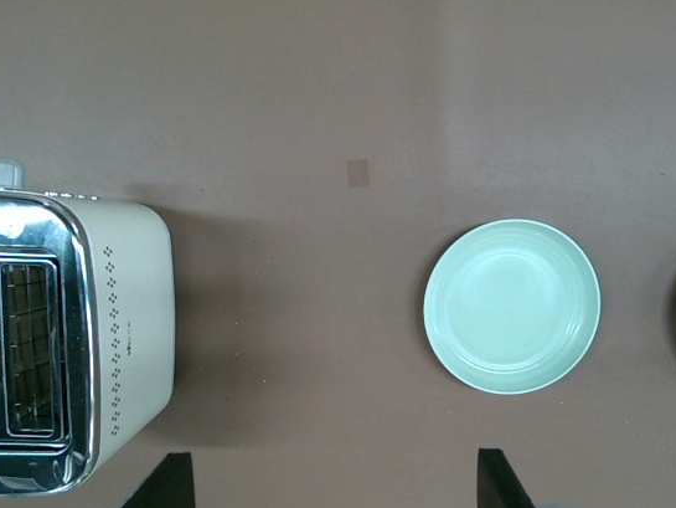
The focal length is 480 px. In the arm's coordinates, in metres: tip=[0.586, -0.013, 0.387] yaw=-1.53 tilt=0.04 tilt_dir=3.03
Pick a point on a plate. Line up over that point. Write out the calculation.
Plate: pixel (511, 304)
Spot straight below the gripper: (362, 290)
Gap right in the image ≈ 0.171 m
Gap up in the image ≈ -0.019 m
Image right, in the arm's axes = (cos(yaw), sin(yaw)) = (cos(-1.53), sin(-1.53)) = (0.041, -0.999)
Image up, in the arm's axes = (-sin(yaw), cos(yaw)) = (0.999, 0.041)
Move = gap right × image right + gap up × image up = 0.171 × (0.041, -0.999) + (-0.019) × (0.999, 0.041) = (-0.012, -0.172) m
Target = tip + move = (0.586, -0.013) + (-0.012, -0.172) = (0.574, -0.185) m
Distance to move = √((-0.012)² + (-0.172)²) = 0.172 m
Lined up already (within 0.02 m)? 0.172 ≥ 0.02, so no
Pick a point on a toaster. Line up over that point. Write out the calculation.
Toaster: pixel (71, 280)
Spot straight below the gripper: (362, 290)
Gap right in the image ≈ -0.221 m
Gap up in the image ≈ 0.040 m
Image right, in the arm's axes = (cos(yaw), sin(yaw)) = (cos(-1.53), sin(-1.53)) = (0.041, -0.999)
Image up, in the arm's axes = (-sin(yaw), cos(yaw)) = (0.999, 0.041)
Move = gap right × image right + gap up × image up = -0.221 × (0.041, -0.999) + 0.040 × (0.999, 0.041) = (0.031, 0.222) m
Target = tip + move = (0.586, -0.013) + (0.031, 0.222) = (0.617, 0.209) m
Distance to move = √(0.031² + 0.222²) = 0.224 m
Lined up already (within 0.02 m)? 0.224 ≥ 0.02, so no
